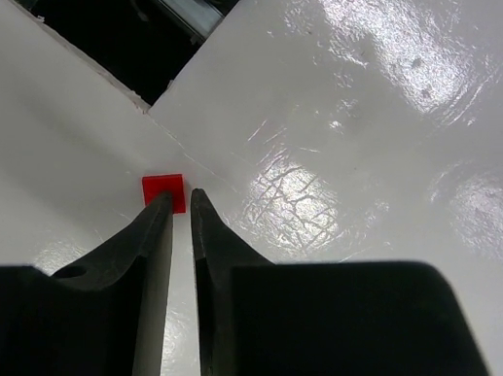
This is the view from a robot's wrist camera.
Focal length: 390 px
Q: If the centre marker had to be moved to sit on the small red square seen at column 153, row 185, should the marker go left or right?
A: left
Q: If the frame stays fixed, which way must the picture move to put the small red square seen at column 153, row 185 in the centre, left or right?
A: right
